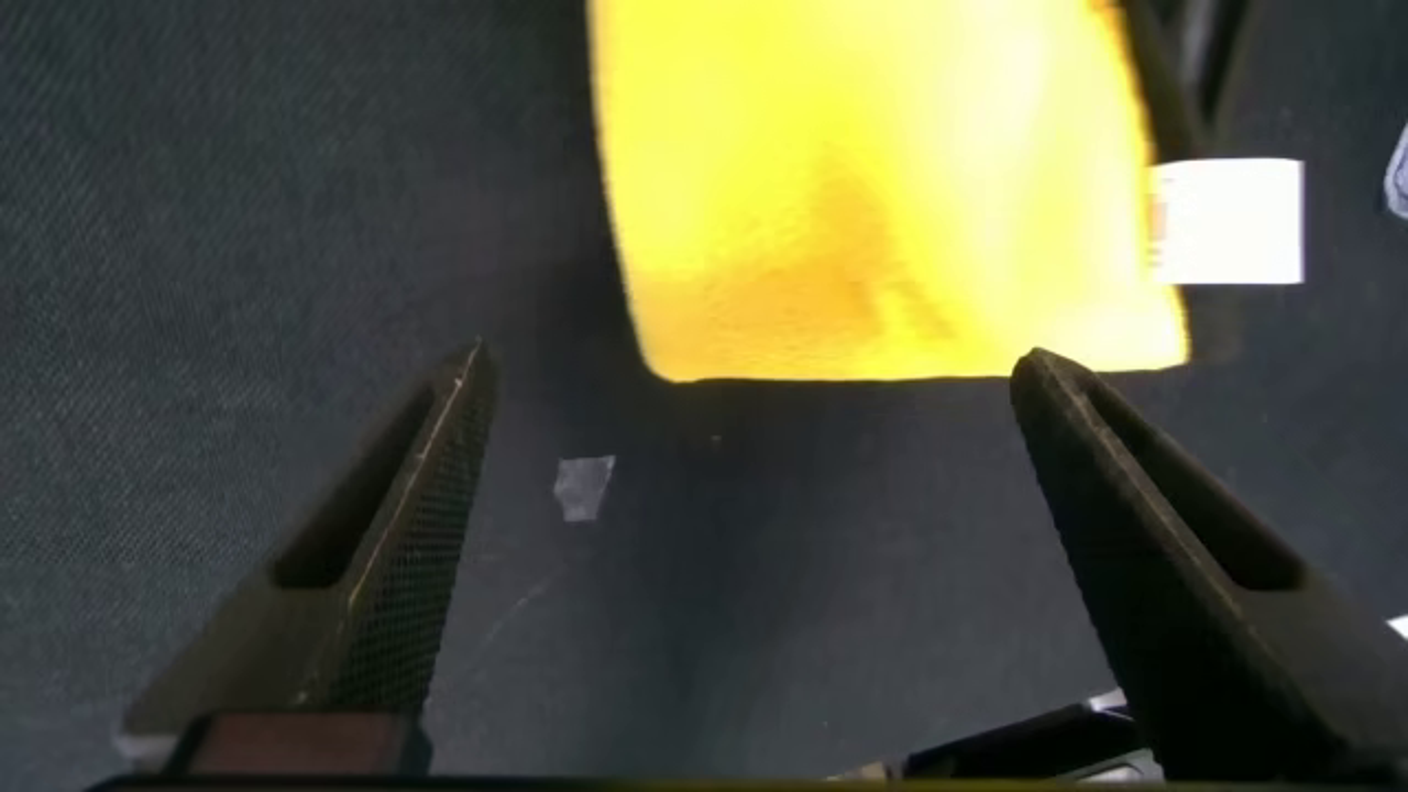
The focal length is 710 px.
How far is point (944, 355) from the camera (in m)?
0.182
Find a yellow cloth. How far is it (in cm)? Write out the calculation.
Location: (876, 152)
Edge pixels: (608, 190), (1145, 190)
Span in the image = 1145 − 608 = 537 px
True span ≈ 12.8 cm
Depth = focal length × true span / span in the image = 710 × 12.8 / 537 = 16.9 cm
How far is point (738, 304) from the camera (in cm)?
17.7
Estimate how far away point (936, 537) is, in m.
0.306
